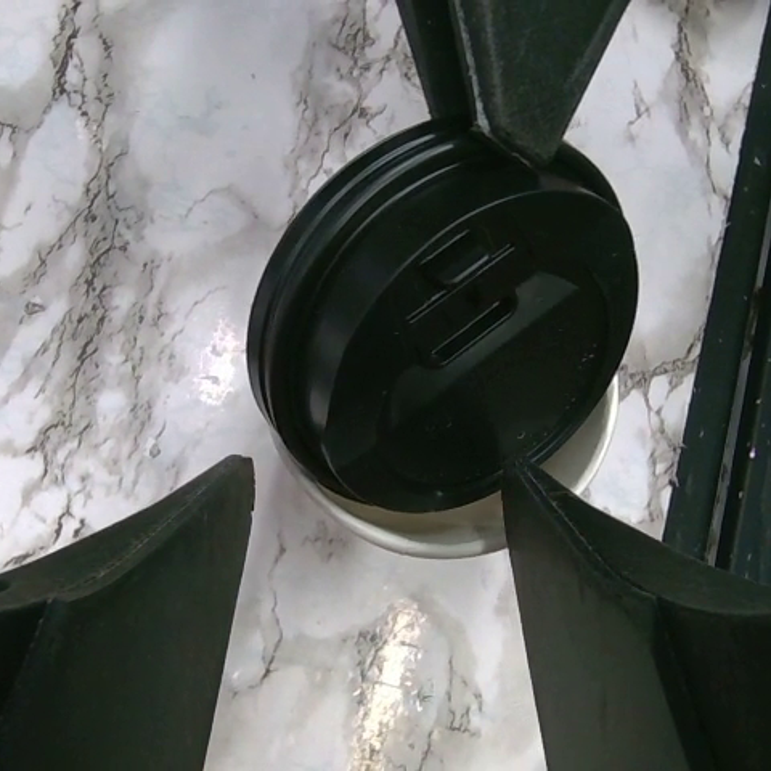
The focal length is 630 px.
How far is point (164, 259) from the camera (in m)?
0.250
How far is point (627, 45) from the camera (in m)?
0.324
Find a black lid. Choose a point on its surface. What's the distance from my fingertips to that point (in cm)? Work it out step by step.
Where the fingertips would meet: pixel (375, 472), depth ≈ 14.9 cm
Black lid: pixel (447, 301), depth ≈ 12.0 cm
Forward = object depth - fingertip depth = 12.0 - 14.9 = -2.9 cm
Right of the fingertips ≈ 1.5 cm
Down from the fingertips ≈ -3.6 cm
Total distance = √(forward² + right² + down²) = √((-2.9)² + 1.5² + (-3.6)²) = 4.9 cm
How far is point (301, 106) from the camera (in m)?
0.275
